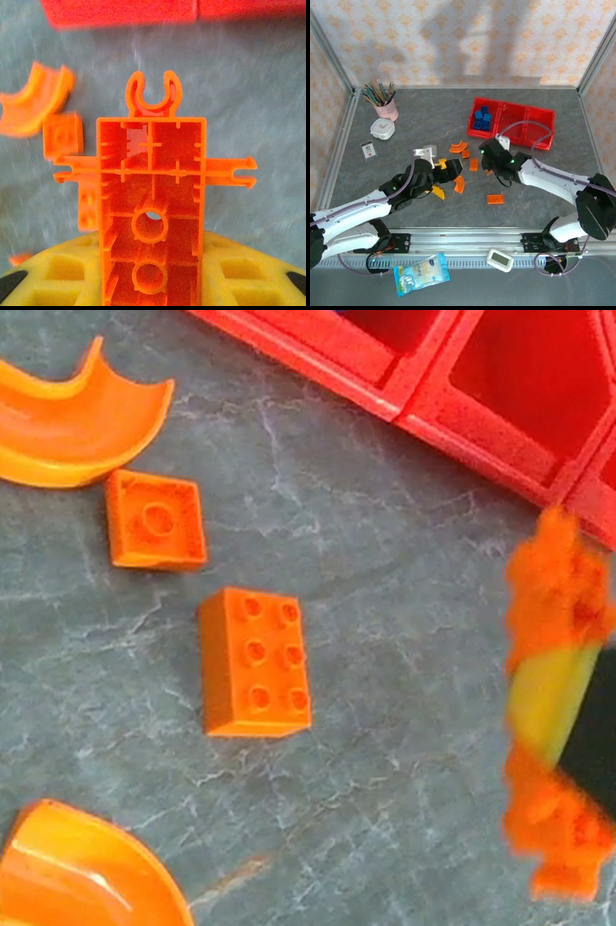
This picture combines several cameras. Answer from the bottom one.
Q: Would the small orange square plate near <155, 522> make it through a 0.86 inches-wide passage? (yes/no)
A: No.
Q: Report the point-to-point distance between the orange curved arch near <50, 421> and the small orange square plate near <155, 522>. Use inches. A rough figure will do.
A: 2
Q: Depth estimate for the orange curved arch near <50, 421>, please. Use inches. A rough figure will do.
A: 10
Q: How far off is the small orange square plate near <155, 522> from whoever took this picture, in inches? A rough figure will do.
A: 10
